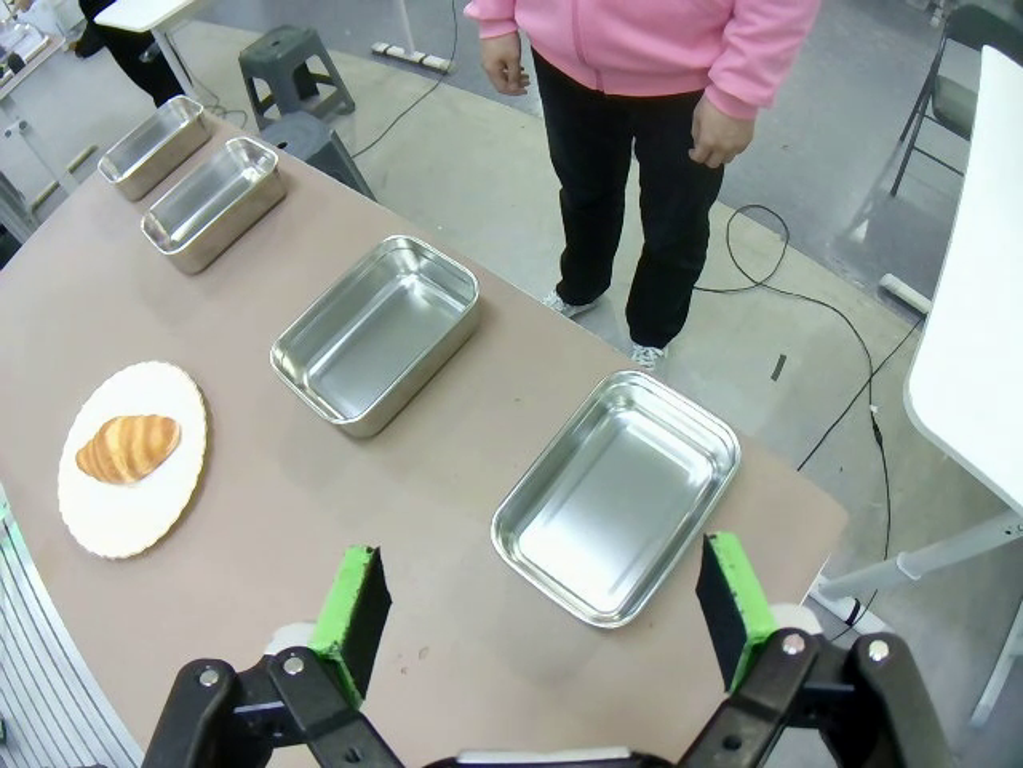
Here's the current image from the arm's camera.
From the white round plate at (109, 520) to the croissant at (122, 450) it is 0.080 m.
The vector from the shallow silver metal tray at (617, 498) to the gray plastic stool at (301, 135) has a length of 1.438 m.
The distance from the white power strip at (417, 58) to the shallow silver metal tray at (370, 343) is 2.232 m.
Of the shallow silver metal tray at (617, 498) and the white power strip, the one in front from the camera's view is the shallow silver metal tray.
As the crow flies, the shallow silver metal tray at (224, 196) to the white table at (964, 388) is 0.938 m.
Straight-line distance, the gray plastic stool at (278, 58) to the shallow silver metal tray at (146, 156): 1.381 m.
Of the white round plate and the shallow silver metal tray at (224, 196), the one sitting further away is the shallow silver metal tray.
